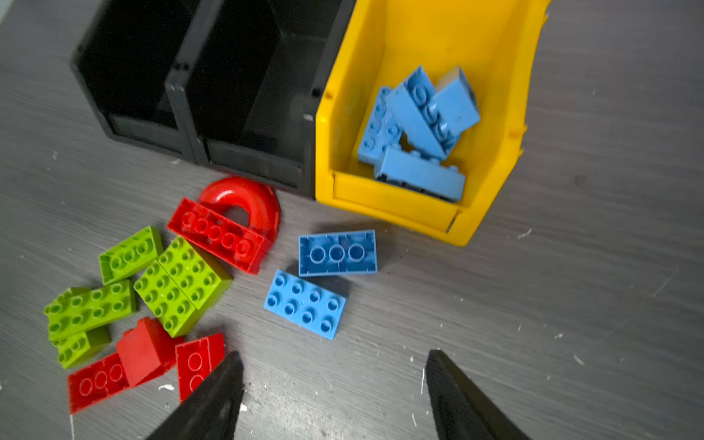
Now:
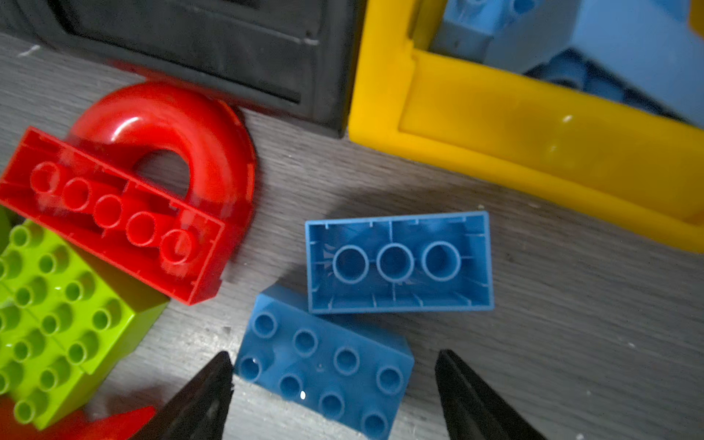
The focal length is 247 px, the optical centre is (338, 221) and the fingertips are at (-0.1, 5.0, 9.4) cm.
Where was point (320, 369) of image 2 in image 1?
[302, 301]
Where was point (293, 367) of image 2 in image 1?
[290, 301]
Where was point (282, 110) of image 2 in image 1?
[290, 190]
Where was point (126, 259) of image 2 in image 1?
[220, 253]
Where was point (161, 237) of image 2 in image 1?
[236, 244]
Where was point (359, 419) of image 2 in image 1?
[318, 325]
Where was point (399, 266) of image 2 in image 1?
[339, 256]
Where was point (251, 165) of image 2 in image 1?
[277, 212]
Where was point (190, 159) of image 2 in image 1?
[249, 210]
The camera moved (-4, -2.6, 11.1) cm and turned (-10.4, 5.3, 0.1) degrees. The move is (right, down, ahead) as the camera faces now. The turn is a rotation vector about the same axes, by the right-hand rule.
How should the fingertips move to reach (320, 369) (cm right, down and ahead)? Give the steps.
Same point in image 1: (302, 301)
Lens distortion: small
Corrected for the turn = (302, 301) rotated by (10.4, -5.3, -0.1) degrees = (280, 255)
Disparity in y = 255 − 369 = -114 px
Pixels from centre = 255 − 221 = 34 px
Depth = (focal length × move down − pixels from centre × move ahead) / disparity = (247 × (-2.6) − 34 × 11.1) / (-114) = (-642.2 − 377.4) / (-114) = -1019.6 / (-114) = 8.9 cm
Right of the camera ≈ -0.6 cm
Down from the camera ≈ 5.0 cm
From the fingertips = (right, down, depth) − fingertips = (-0.6, 5.0, 8.9) − (-0.1, 5.0, 9.4) = (-0.5, 0.0, -0.5) cm
If I closed now, would that point be between the fingertips? yes
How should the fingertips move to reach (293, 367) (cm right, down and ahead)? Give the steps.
Same point in image 1: (290, 301)
Lens distortion: small
Corrected for the turn = (290, 301) rotated by (10.4, -5.3, -0.1) degrees = (268, 255)
Disparity in y = 255 − 367 = -112 px
Pixels from centre = 255 − 221 = 34 px
Depth = (focal length × move down − pixels from centre × move ahead) / disparity = (247 × (-2.6) − 34 × 11.1) / (-112) = (-642.2 − 377.4) / (-112) = -1019.6 / (-112) = 9.1 cm
Right of the camera ≈ -1.6 cm
Down from the camera ≈ 5.1 cm
From the fingertips = (right, down, depth) − fingertips = (-1.6, 5.1, 9.1) − (-0.1, 5.0, 9.4) = (-1.5, 0.1, -0.3) cm
If I closed now, would that point be between the fingertips? yes
